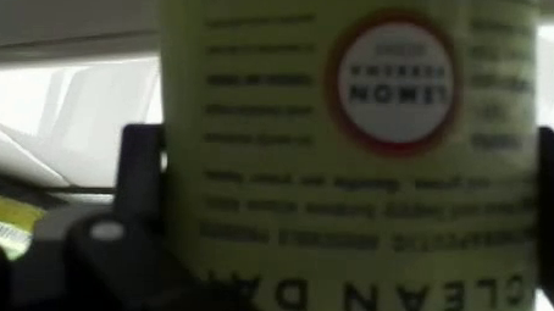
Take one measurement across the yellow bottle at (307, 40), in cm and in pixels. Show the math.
Actual span ≈ 5.9 cm
Opposite edges: (160, 40), (537, 40)
Span in pixels = 537 - 160 = 377 px
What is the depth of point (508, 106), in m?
0.13
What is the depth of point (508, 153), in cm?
13.2
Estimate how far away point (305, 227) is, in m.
0.13
